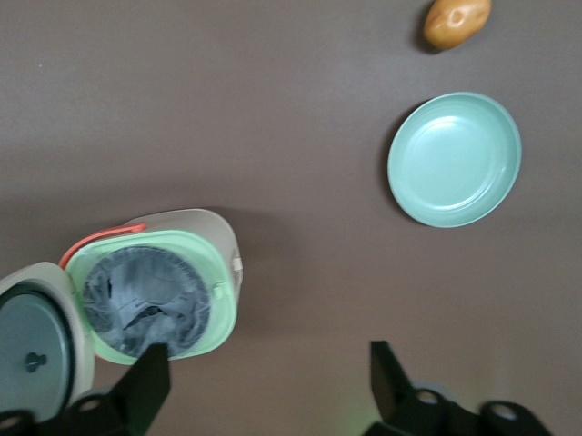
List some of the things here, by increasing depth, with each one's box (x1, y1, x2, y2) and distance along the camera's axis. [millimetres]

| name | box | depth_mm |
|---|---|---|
| gray cloth | [83, 246, 210, 357] | 383 |
| brown potato | [424, 0, 491, 50] | 444 |
| light blue plate | [387, 93, 521, 227] | 531 |

